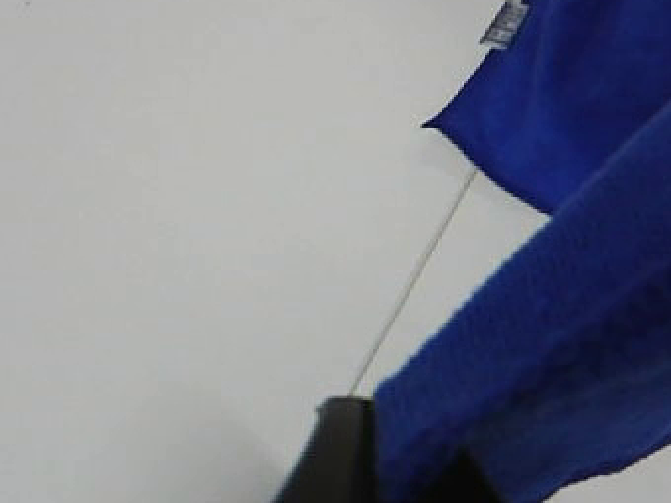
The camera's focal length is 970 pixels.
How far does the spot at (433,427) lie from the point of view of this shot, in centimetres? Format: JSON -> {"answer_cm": 10.4}
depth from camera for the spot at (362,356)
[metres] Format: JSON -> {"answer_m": 0.559}
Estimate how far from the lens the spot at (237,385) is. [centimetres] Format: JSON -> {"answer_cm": 61.8}
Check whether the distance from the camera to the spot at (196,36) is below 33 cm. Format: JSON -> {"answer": false}
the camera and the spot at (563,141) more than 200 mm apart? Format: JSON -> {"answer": true}
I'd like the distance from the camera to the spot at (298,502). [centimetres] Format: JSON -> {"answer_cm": 9.2}
